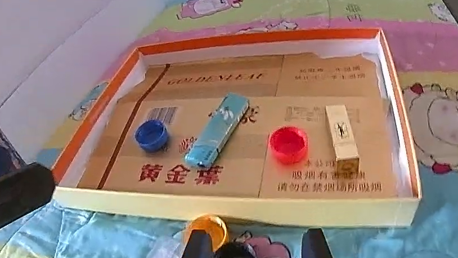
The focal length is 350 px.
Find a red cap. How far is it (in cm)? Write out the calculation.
Location: (289, 144)
Edges: (288, 125), (288, 167)
Apparent size = 167 - 125 = 42 px
Actual size: about 3.6 cm
Distance from the camera = focal length * actual size / apparent size = 350 * 3.6 / 42 = 30.0 cm
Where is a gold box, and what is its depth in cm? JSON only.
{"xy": [344, 132], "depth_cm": 26.6}
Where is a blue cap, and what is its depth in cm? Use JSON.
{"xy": [152, 133], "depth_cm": 31.7}
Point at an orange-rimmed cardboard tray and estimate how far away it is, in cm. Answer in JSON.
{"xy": [404, 207], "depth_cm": 20.2}
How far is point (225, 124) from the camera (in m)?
0.301
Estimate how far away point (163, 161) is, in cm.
30.1
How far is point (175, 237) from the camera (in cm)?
24.2
